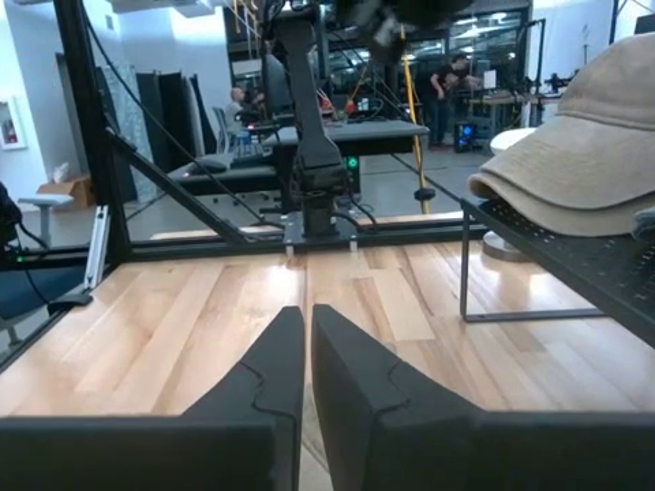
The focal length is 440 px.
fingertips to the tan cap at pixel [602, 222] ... 307 mm
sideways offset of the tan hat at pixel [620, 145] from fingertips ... Right: 249 mm
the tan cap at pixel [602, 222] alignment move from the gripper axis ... Right: 228 mm, then down: 36 mm
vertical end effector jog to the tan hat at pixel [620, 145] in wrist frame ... Up: 15 mm
